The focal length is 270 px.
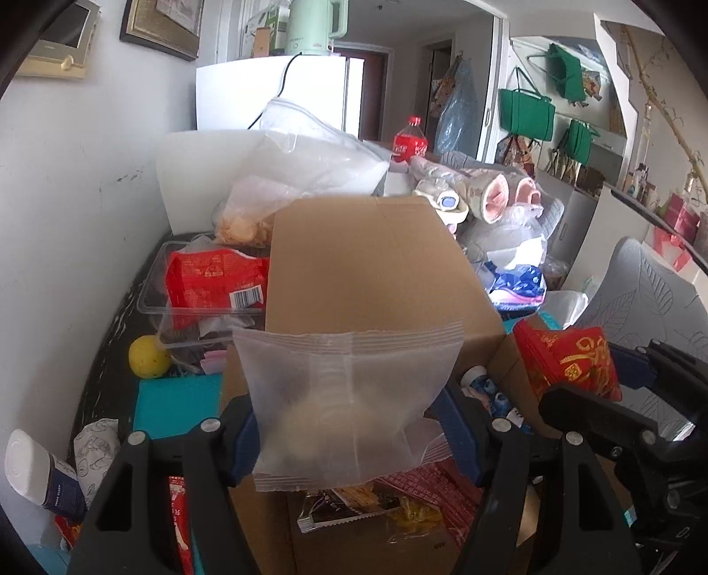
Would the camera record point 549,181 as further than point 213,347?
Yes

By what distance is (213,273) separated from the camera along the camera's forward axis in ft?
0.981

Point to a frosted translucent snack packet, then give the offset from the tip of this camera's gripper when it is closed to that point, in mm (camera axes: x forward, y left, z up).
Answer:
(345, 407), offset (-37, 2, -5)

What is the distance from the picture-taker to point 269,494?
13.0 centimetres

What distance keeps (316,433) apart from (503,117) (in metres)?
1.972

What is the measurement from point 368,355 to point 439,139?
211.6 centimetres

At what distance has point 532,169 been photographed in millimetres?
1467

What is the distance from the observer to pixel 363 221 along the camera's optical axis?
0.338m

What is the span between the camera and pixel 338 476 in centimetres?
9.1

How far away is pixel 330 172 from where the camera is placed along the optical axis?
1.142ft

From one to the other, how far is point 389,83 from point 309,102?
9.859 feet

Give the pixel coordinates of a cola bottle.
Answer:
(409,144)

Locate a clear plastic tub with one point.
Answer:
(195, 310)

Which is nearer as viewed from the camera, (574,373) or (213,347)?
(574,373)

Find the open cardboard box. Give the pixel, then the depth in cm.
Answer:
[376, 266], 28.2 cm

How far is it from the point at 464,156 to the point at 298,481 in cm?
82.9

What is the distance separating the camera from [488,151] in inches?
58.44

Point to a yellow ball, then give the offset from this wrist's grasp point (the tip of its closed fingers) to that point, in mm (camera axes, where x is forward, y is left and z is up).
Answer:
[149,357], offset (114, 235, -33)

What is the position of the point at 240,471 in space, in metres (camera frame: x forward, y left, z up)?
(0.064, 0.033, -0.051)

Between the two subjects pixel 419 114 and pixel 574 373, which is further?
pixel 419 114

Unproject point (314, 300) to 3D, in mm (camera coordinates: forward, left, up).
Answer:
(244, 34, -2)

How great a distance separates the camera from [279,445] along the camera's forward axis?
3.45 inches
